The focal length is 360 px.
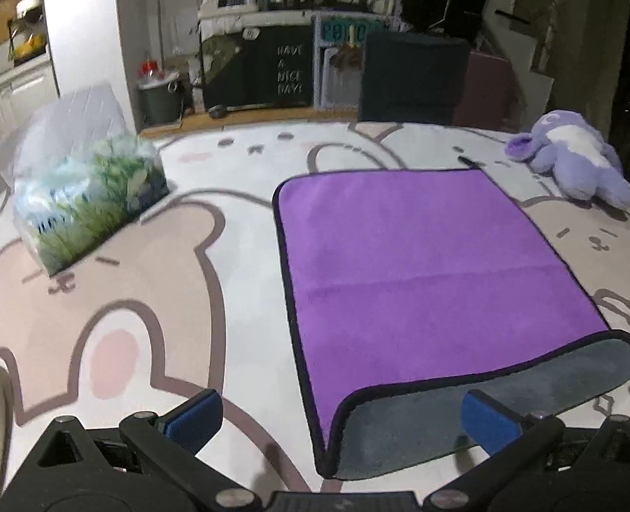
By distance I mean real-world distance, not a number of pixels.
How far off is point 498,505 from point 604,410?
265mm

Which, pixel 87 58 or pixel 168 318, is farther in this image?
pixel 87 58

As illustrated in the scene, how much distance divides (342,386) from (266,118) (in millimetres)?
1964

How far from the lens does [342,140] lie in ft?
1.68

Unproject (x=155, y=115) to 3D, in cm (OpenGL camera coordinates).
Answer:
(-93.5, 84.8, -187.6)

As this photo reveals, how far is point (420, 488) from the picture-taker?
0.580ft

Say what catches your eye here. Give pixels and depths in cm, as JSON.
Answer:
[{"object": "grey strip", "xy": [434, 415], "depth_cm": 19.8}, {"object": "purple plush toy", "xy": [576, 161], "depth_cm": 41.7}, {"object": "purple towel", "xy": [420, 264], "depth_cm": 31.3}]

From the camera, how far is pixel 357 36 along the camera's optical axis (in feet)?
5.60

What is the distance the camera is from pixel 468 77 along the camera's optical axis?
161.8cm

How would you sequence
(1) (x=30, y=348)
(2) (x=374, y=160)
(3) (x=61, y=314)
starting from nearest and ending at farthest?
(1) (x=30, y=348) → (3) (x=61, y=314) → (2) (x=374, y=160)

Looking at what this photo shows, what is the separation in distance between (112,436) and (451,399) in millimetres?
195

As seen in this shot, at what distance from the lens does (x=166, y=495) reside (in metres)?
0.05

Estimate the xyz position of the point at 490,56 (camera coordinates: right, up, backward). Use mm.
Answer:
(884, 1101, -1558)

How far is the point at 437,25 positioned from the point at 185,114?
152.5 centimetres

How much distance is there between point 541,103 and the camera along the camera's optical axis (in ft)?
6.61

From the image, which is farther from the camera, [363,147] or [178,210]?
[363,147]

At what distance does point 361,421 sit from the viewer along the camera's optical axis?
0.636 feet

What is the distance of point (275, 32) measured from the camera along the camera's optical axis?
170.0 cm
